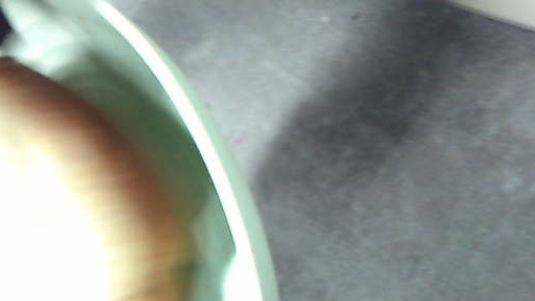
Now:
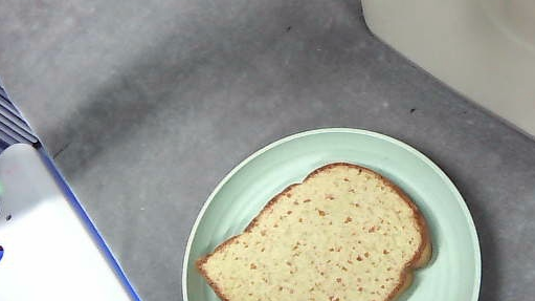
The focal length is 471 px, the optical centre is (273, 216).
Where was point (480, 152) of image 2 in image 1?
[436, 48]
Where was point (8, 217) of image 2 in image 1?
out of view
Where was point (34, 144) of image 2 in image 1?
hidden
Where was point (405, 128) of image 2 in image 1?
[350, 41]
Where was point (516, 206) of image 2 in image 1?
[486, 103]
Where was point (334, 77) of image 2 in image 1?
[266, 0]
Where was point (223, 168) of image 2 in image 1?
hidden
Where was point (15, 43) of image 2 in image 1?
out of view
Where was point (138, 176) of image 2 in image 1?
hidden
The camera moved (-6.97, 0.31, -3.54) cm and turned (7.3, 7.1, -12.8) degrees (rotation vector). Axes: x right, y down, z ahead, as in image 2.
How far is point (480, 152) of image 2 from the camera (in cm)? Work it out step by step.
Same point in image 1: (436, 48)
Lens distortion: small
Without the rotation = (436, 48) rotated by (-7.3, -7.1, 12.8) degrees = (394, 148)
Disparity in x = 394 - 480 = -86 px
Pixels from centre = 394 - 273 = 121 px
Depth = (focal length * move right - pixels from centre * move ahead) / disparity = (471 * (-6.97) - 121 * (-3.54)) / (-86) = (-3282.87 - (-428.34)) / (-86) = -2854.53 / (-86) = 33.2 cm
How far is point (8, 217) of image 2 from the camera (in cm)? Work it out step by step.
Same point in image 1: out of view, so can't triangulate
Depth ≈ 45.4 cm
